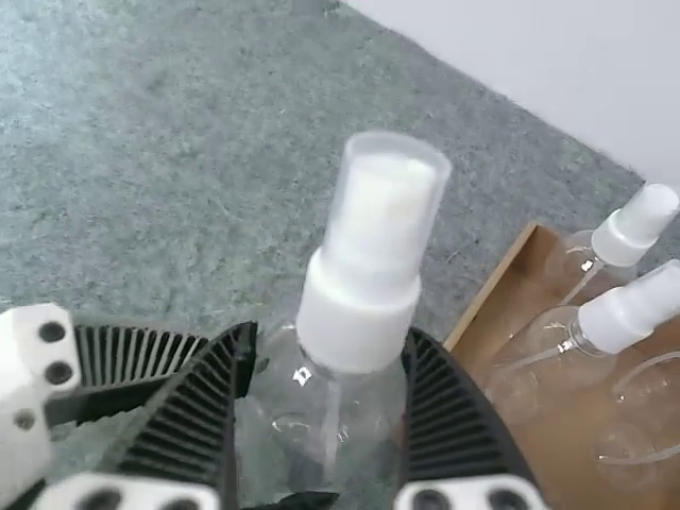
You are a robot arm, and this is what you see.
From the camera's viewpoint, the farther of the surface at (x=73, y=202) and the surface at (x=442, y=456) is the surface at (x=73, y=202).
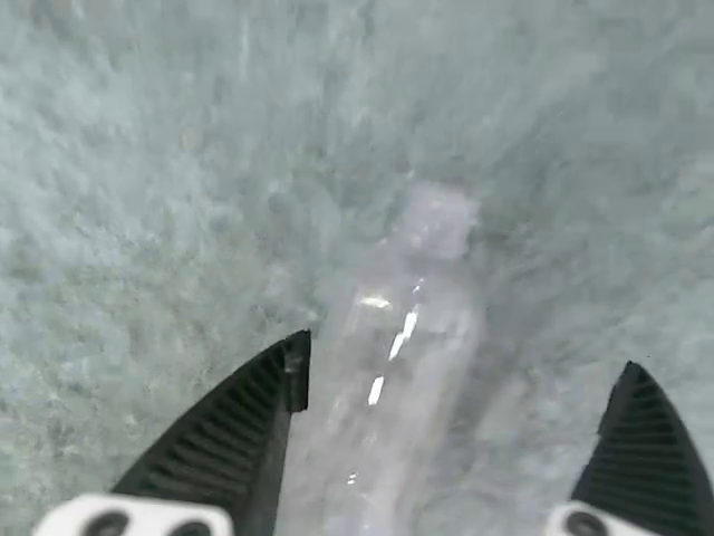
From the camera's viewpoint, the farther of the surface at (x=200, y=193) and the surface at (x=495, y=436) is the surface at (x=495, y=436).
